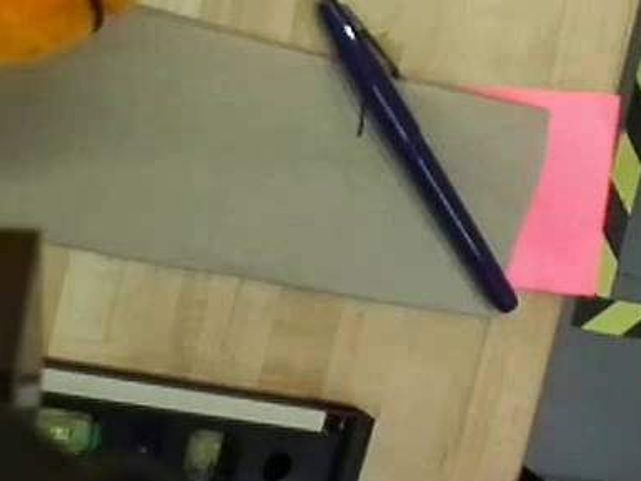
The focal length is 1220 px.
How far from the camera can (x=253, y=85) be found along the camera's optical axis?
406 millimetres

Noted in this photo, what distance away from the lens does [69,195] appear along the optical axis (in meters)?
0.39

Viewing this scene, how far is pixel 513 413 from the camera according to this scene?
47.9 centimetres

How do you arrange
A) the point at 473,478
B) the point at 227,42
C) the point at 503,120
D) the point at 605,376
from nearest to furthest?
the point at 227,42 < the point at 503,120 < the point at 473,478 < the point at 605,376

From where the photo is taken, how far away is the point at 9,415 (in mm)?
111

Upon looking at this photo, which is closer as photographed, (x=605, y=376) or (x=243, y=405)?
(x=243, y=405)

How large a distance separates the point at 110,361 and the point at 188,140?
0.258ft

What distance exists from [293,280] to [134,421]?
0.07 meters

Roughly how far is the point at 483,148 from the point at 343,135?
5.3 centimetres

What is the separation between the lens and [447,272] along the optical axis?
450 mm

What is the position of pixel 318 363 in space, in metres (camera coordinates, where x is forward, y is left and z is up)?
(0.441, 0.001, -0.043)

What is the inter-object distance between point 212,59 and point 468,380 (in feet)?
0.52

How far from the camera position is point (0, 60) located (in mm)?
296

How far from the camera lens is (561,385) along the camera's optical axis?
1.73 meters

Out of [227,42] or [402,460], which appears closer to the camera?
[227,42]

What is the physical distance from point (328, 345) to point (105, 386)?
8.7 cm

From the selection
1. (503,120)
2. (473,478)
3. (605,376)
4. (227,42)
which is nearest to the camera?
(227,42)

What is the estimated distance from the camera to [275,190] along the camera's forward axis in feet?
1.37

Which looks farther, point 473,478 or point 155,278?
point 473,478

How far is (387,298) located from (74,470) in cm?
34.9

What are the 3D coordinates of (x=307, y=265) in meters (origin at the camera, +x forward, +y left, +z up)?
(0.428, 0.005, -0.008)

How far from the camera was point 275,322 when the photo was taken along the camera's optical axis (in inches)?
16.93

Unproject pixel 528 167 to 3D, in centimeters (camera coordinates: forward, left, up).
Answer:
(45.2, -7.4, 2.7)
